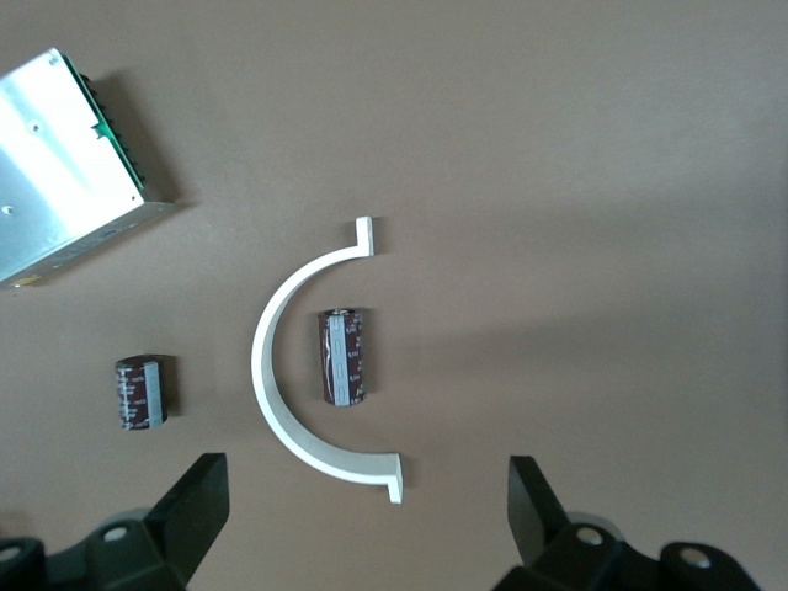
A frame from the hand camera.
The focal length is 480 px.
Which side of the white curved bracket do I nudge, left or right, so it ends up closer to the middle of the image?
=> left
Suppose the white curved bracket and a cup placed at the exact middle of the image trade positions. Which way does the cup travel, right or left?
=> left
